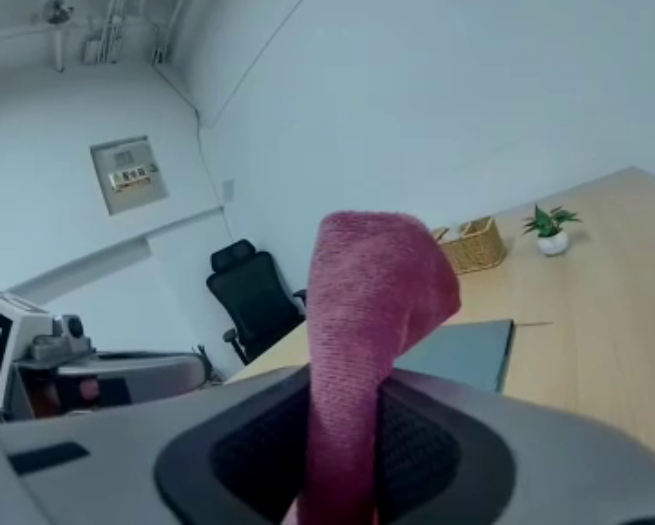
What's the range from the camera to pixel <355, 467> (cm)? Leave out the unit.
8.8

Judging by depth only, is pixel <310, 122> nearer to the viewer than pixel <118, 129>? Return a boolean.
true

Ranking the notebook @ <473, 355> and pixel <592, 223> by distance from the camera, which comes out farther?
pixel <592, 223>

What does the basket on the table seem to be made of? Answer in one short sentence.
It seems to be made of woven wicker.

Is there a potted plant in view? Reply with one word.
Yes

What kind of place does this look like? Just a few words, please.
An office or workspace room

